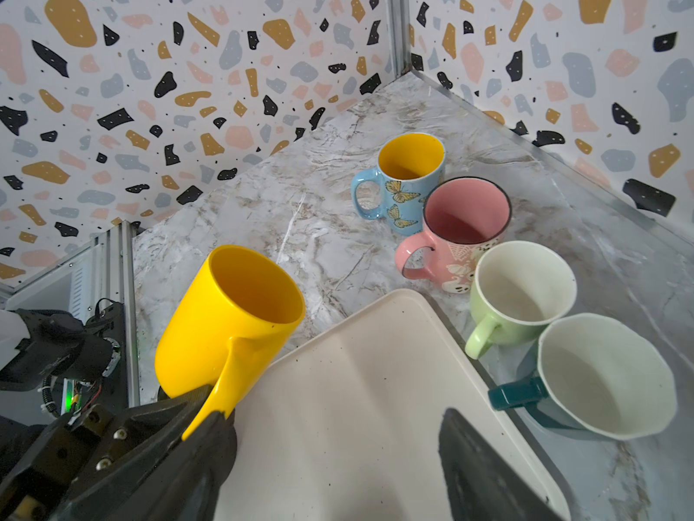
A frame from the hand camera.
Suppose a tracker confused the two and placed the blue butterfly mug located at 414,163 at the yellow mug located at 240,311's location. In the image, is its error toward the right or left?
left
If the photo were cut vertically halfway between the yellow mug located at 240,311 and the red mug located at 466,205, would the red mug located at 466,205 be on the right or left piece?
right
To get the blue butterfly mug located at 414,163 sharp after focusing on the yellow mug located at 240,311, would the focus have to move farther out?
yes
